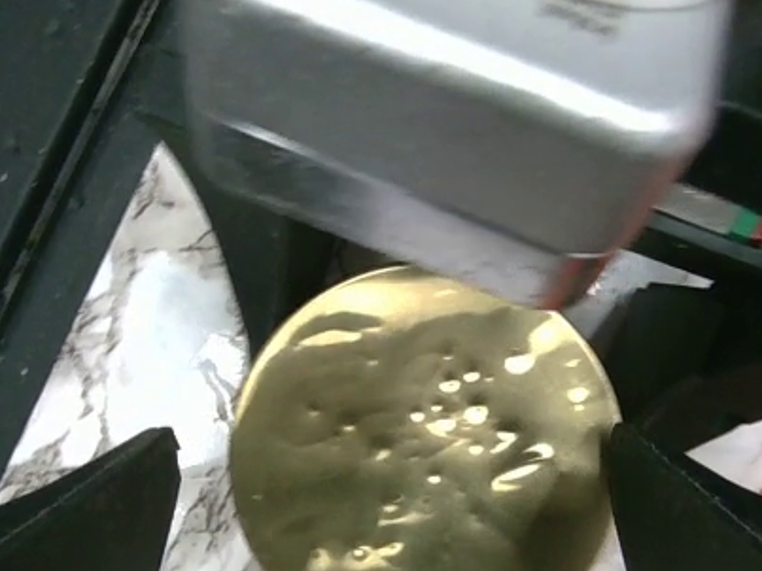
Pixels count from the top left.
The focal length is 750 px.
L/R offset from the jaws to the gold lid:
Right: 0.3 inches
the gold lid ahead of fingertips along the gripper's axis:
0.2 inches
